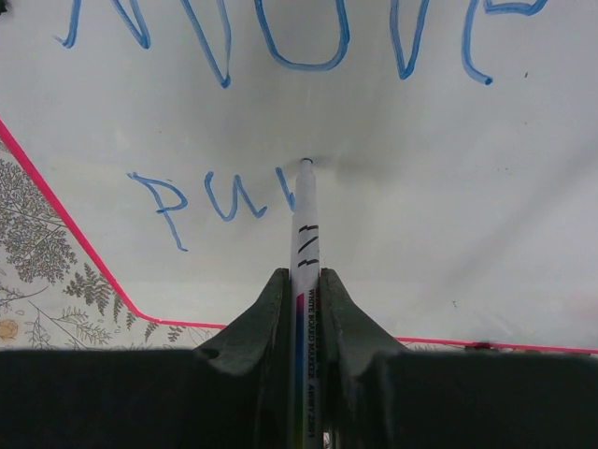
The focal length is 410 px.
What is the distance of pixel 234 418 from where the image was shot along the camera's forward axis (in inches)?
2.01

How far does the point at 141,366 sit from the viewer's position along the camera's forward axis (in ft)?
0.109

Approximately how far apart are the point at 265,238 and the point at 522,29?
14.9cm

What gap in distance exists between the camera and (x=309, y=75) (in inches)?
5.52

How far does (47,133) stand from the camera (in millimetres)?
171

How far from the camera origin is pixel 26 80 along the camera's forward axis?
0.151 m

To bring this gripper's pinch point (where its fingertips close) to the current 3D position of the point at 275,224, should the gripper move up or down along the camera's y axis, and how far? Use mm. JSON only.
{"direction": "up", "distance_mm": 20}

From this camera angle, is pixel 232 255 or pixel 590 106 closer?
pixel 590 106

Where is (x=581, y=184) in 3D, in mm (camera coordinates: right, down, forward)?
(123, -17, 171)

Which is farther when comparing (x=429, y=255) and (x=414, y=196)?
(x=429, y=255)

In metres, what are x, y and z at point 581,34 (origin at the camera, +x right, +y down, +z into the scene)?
(0.087, -0.058, 0.121)

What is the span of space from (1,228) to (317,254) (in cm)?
33.2

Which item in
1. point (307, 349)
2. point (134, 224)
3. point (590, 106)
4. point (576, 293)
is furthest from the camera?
point (576, 293)

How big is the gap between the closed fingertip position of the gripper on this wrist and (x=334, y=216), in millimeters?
61

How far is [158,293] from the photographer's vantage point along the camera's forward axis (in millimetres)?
287

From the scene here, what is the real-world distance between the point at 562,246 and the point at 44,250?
0.384 meters

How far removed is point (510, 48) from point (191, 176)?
0.445ft

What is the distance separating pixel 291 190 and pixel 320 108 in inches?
1.93

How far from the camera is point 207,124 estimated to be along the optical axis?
16.1 centimetres

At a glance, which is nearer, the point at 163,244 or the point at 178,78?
the point at 178,78

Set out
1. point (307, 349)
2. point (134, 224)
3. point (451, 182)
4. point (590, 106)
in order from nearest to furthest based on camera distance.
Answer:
point (307, 349) → point (590, 106) → point (451, 182) → point (134, 224)

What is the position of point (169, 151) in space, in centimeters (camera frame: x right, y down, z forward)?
(-5.5, -3.1, 17.4)

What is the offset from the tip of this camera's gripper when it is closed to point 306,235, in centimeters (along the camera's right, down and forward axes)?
(0.0, -1.6, -0.4)

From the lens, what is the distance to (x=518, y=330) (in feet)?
0.974

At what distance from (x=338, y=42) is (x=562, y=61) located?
73 millimetres

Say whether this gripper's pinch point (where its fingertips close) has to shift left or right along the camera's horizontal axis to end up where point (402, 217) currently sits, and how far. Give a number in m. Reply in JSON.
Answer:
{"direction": "right", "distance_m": 0.048}

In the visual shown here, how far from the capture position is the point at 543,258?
21.9cm
